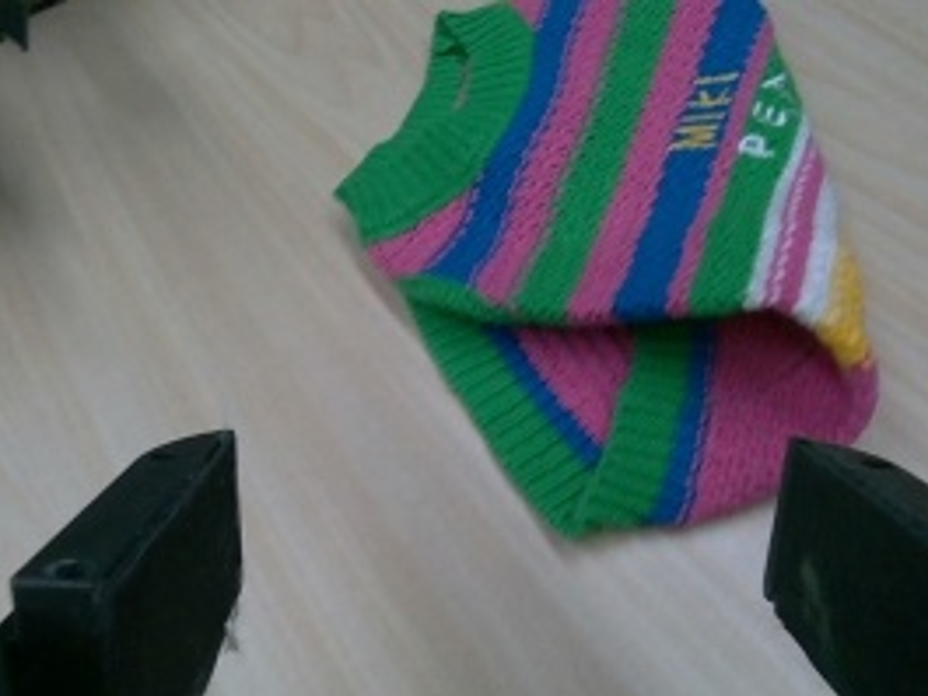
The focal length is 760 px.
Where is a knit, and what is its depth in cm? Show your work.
Pixel: (593, 201)
Opposite edges: (419, 324), (823, 175)
Span in pixels = sqrt((823 - 419)^2 + (324 - 175)^2) = 431 px
Physical span ≈ 12.0 cm
Depth = focal length * physical span / span in pixels = 760 * 12.0 / 431 = 21.2 cm
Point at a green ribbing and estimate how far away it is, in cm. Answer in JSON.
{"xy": [733, 243], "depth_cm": 20.3}
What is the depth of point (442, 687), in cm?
18.1
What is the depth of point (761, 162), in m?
0.214
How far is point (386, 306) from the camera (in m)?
0.237
